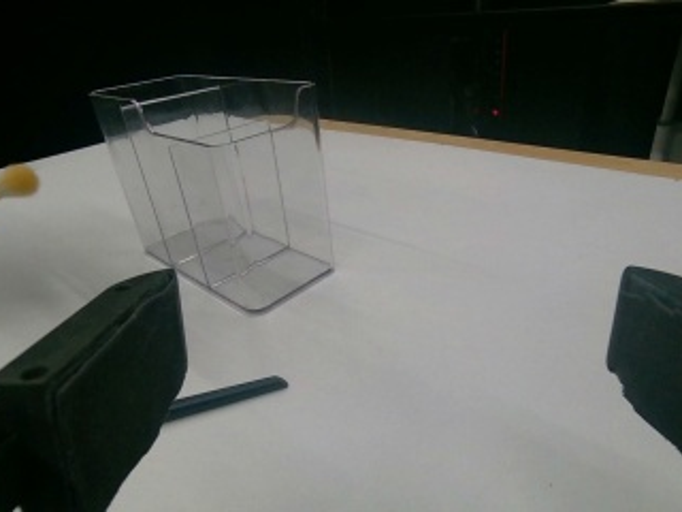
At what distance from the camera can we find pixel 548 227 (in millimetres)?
289

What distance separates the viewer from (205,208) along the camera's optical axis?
215 mm

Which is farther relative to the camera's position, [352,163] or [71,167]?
[71,167]

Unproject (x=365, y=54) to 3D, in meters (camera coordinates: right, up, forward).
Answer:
(0.084, 0.681, 1.560)

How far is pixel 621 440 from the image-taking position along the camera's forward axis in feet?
0.495

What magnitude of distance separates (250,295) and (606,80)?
1.569 meters

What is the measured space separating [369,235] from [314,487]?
0.585 ft

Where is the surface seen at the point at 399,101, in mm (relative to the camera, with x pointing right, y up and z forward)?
(211, 552, 1647)

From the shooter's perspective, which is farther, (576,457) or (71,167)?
(71,167)

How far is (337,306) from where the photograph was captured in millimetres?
235

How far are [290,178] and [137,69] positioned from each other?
1065 mm

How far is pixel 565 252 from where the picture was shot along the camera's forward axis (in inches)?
10.21

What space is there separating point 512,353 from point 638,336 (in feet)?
0.386

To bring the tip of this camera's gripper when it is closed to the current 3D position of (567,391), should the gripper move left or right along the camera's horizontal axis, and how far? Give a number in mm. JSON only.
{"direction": "right", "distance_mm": 73}

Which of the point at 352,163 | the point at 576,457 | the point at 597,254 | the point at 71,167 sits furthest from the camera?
the point at 71,167

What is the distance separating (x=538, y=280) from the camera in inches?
9.37

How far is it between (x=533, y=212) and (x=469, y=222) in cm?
4.6

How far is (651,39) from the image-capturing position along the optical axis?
130.2 centimetres

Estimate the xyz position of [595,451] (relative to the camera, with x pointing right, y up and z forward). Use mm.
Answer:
(83, -64, 148)

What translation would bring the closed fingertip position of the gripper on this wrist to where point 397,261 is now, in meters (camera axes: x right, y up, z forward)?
(0.021, 0.003, 0.156)

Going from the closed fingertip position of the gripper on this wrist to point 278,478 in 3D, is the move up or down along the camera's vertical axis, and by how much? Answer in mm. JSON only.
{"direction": "down", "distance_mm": 66}

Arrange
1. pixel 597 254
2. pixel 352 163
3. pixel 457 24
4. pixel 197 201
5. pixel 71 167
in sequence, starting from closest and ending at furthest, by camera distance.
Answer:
pixel 197 201 → pixel 597 254 → pixel 352 163 → pixel 71 167 → pixel 457 24

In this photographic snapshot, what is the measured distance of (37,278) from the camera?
0.950 feet

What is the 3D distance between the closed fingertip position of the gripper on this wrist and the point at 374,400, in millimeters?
82

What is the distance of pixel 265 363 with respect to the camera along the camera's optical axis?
0.202 meters

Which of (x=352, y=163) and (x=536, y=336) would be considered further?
(x=352, y=163)

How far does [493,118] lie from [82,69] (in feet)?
5.339
